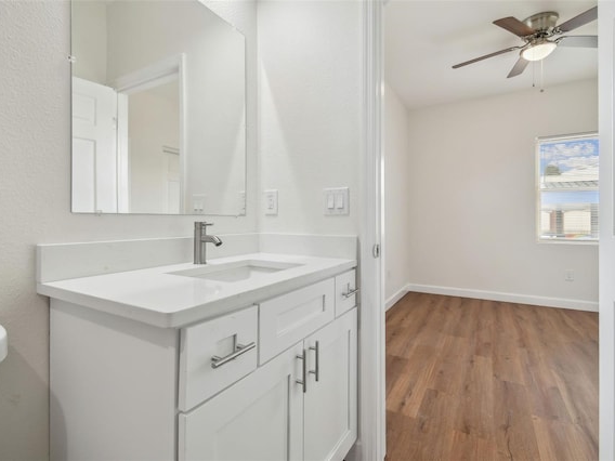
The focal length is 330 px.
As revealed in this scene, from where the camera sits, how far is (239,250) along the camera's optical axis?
1528mm

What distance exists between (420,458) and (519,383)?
40.9 inches

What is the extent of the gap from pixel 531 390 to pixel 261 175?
2.03 meters

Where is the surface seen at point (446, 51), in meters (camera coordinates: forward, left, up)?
(2.98, -1.26, 1.63)

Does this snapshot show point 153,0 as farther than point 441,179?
No

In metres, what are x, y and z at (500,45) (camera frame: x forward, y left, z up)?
(2.92, -1.72, 1.64)

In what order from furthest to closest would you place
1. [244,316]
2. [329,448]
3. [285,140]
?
[285,140], [329,448], [244,316]

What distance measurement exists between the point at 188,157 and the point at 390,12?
204cm

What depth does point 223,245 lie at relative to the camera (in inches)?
56.9

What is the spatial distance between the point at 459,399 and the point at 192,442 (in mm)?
1728

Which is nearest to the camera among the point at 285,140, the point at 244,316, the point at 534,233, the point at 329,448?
the point at 244,316

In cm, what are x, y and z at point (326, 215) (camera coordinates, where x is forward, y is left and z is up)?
(144, -8, 6)

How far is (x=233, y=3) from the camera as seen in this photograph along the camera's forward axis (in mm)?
1524

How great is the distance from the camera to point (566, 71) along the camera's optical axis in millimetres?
3383

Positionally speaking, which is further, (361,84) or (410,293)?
(410,293)

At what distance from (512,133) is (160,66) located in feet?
13.5

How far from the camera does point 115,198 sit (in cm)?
108

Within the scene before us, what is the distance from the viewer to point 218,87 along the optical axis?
1481mm

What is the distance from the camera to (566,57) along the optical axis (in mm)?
3083

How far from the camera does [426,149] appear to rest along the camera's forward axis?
4492 mm

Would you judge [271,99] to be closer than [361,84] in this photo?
No

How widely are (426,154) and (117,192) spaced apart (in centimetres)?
419

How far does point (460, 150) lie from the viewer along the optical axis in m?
4.26
